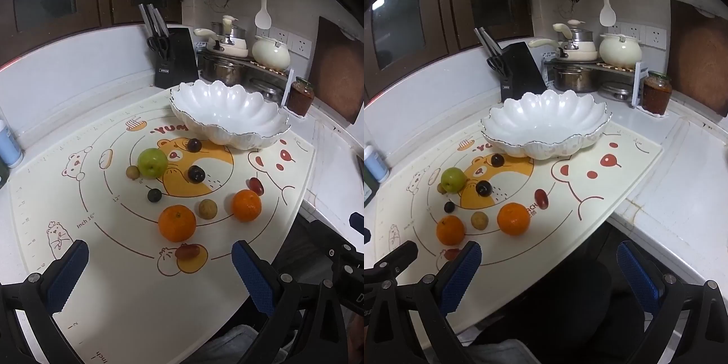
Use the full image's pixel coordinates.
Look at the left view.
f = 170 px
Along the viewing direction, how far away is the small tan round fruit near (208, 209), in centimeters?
22.6 cm, roughly.
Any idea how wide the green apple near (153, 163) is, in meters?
Maybe 0.049 m.
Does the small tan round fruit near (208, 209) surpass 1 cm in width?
Yes
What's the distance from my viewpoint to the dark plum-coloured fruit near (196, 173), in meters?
Roughly 0.266 m from the viewpoint.
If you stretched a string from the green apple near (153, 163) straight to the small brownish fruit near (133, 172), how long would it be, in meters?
About 0.038 m apart.
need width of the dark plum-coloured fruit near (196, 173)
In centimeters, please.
Maybe 3.0 cm.
